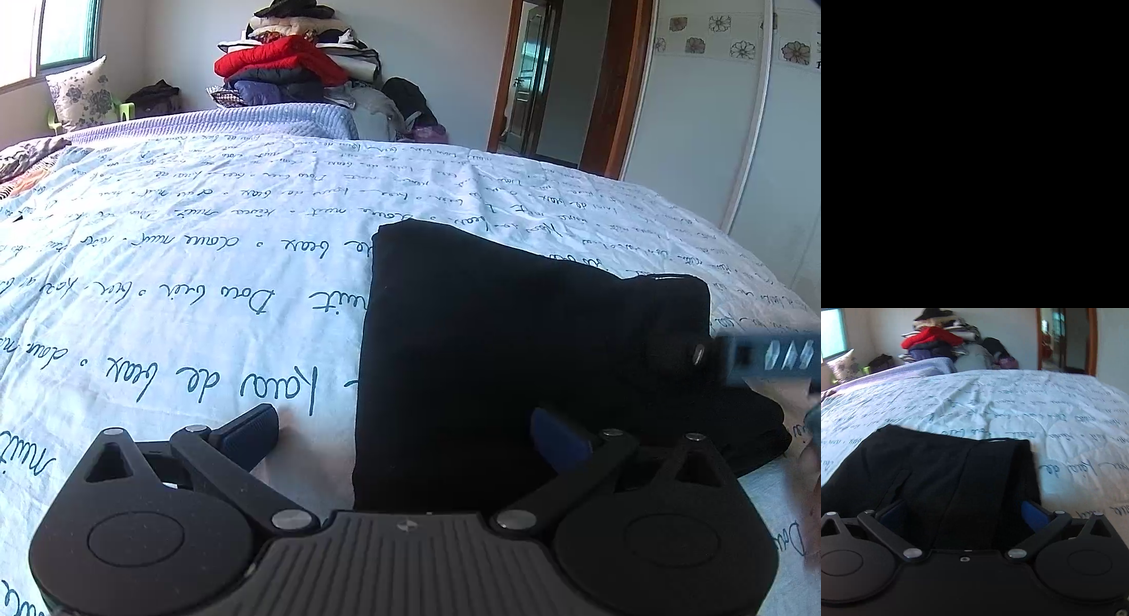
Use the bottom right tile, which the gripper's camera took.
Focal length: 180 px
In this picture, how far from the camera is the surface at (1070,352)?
2874 mm.
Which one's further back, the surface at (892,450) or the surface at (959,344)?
The surface at (959,344).
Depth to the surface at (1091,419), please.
273 mm.
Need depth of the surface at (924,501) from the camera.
166 mm.
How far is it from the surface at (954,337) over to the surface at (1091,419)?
2015 mm.
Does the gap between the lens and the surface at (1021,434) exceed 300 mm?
No.
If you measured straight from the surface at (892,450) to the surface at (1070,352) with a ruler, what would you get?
4184 mm.
